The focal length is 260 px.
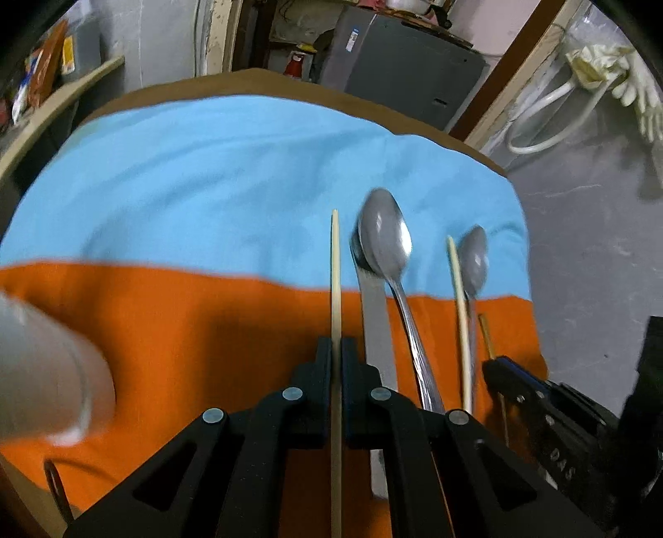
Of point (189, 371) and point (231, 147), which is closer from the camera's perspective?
point (189, 371)

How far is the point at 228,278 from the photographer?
12.2cm

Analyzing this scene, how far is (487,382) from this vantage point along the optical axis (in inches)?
5.76

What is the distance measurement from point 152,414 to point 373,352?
0.12 metres

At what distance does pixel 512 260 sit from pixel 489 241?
0.124 feet

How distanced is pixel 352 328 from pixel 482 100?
0.79m

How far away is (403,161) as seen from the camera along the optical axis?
18.7 cm

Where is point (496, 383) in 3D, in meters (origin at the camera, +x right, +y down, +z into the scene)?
(0.113, 0.073, 0.139)

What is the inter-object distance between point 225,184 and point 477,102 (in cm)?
78.7

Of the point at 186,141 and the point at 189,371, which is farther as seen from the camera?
the point at 186,141

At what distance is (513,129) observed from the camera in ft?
1.28

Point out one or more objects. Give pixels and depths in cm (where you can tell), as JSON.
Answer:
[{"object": "smaller spoon", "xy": [474, 261], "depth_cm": 16.8}, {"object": "pale wooden chopstick", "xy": [335, 269], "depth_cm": 14.2}, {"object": "grey cabinet", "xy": [402, 70], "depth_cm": 65.1}, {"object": "table knife", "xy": [375, 322], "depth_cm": 13.8}, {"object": "clear glass tumbler", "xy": [37, 372]}, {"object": "large steel spoon", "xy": [385, 244], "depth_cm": 14.7}]

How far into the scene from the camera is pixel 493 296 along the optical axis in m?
0.18

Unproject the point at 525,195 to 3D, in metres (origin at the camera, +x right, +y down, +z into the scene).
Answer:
(0.556, -0.242, 0.552)

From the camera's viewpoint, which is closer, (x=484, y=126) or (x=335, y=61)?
(x=484, y=126)

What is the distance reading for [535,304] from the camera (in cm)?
51.9

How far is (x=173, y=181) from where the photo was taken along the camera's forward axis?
12.3cm

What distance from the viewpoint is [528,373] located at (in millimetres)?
126
